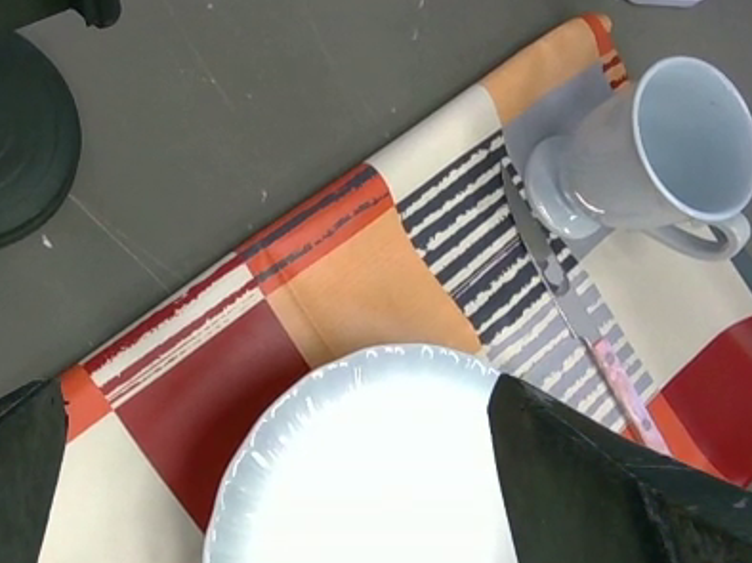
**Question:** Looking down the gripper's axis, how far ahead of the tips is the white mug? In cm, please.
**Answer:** 25.5

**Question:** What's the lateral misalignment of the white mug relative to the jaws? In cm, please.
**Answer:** 21.8 right

